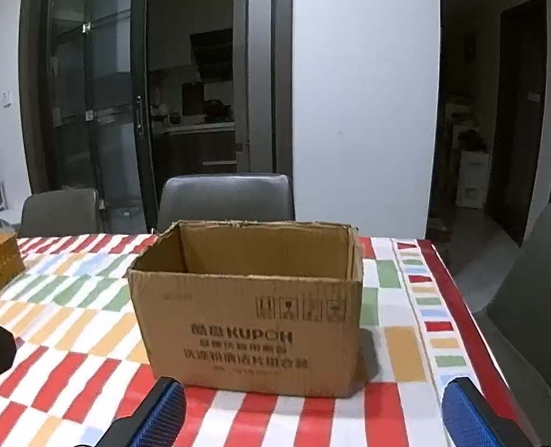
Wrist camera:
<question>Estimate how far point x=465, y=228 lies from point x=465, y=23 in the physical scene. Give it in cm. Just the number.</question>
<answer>228.2</answer>
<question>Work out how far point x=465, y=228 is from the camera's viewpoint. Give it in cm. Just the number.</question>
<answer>278.7</answer>
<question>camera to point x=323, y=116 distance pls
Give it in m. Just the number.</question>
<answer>1.423</answer>
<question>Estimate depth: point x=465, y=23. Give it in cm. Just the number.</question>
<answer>304.4</answer>
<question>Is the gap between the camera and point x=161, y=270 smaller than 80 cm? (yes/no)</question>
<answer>yes</answer>
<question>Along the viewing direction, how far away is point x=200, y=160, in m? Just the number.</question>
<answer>3.685</answer>
